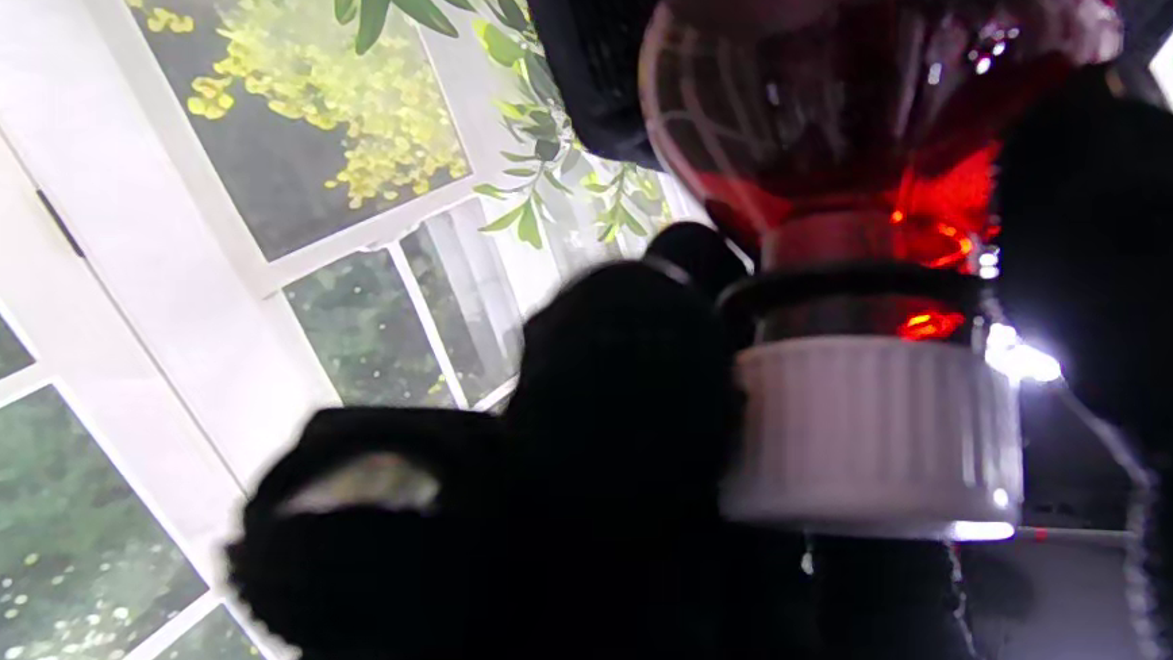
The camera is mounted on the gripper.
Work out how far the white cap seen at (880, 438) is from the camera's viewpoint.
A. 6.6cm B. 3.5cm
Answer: A
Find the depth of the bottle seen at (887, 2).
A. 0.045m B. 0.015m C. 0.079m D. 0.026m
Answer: C
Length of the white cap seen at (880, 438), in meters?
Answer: 0.026m.
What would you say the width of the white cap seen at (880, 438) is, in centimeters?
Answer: 1.8cm.
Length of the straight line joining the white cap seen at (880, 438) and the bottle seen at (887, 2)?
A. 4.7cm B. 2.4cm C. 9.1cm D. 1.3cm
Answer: A
